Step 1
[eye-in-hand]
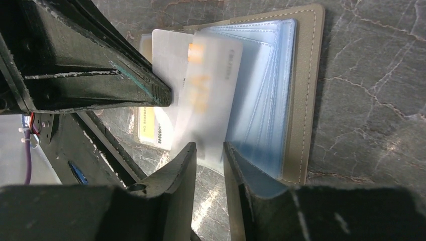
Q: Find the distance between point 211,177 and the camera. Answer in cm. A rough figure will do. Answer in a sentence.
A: The z-distance from the camera to point 211,177 is 17cm.
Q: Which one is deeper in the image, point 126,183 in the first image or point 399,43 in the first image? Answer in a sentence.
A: Measured from the camera, the farther of point 399,43 in the first image and point 126,183 in the first image is point 126,183 in the first image.
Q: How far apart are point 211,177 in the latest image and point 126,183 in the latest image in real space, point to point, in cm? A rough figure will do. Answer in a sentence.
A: The Euclidean distance from point 211,177 in the latest image to point 126,183 in the latest image measures 12cm.
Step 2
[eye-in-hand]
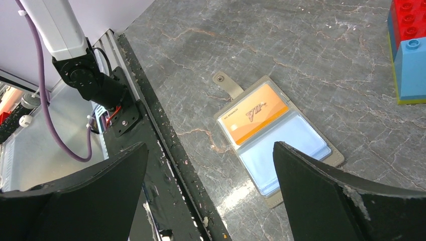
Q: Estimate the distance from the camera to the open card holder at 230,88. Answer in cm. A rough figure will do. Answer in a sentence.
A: The distance between the lens and the open card holder at 230,88 is 35cm.
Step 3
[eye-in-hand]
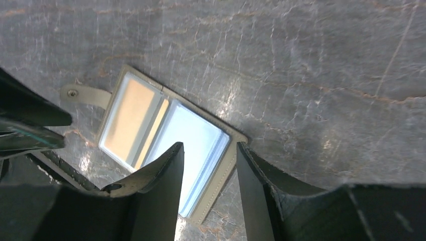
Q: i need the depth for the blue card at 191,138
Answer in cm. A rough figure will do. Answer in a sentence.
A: From the viewpoint of this photo, the blue card at 191,138 is 20cm away.
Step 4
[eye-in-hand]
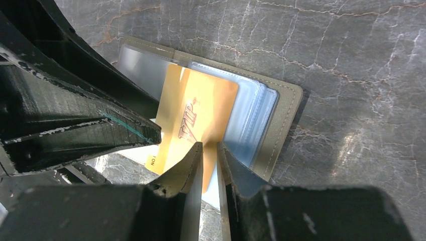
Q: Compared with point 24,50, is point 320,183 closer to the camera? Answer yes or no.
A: No.
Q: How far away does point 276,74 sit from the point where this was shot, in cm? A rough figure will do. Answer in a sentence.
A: The camera is separated from point 276,74 by 14cm.
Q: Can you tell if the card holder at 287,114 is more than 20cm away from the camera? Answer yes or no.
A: No.
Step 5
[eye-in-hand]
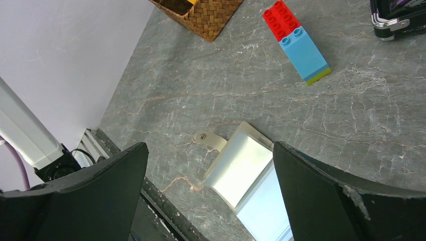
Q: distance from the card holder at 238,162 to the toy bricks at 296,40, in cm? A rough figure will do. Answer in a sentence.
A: The card holder at 238,162 and the toy bricks at 296,40 sit about 17cm from each other.
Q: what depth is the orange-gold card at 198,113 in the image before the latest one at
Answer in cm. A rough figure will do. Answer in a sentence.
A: The orange-gold card at 198,113 in the image before the latest one appears at a camera distance of 15cm.
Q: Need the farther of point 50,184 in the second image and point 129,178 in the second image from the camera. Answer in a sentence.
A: Between point 50,184 in the second image and point 129,178 in the second image, the one lying at greater depth is point 129,178 in the second image.
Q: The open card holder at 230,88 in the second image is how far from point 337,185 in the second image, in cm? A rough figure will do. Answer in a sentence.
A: The distance from point 337,185 in the second image to the open card holder at 230,88 in the second image is 28cm.
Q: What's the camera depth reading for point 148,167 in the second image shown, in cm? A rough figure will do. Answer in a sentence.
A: Measured from the camera, point 148,167 in the second image shown is 38cm away.
